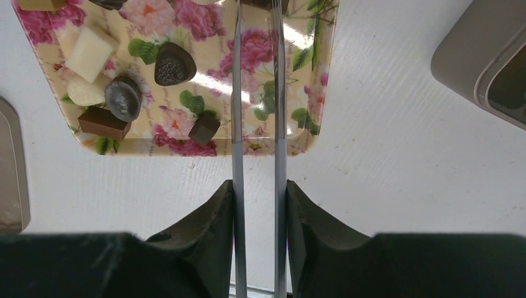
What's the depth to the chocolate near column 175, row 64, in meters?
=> 0.193
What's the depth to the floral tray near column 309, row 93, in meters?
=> 0.223
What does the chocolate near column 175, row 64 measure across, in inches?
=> 1.1
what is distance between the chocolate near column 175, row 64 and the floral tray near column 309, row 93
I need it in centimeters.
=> 10.7
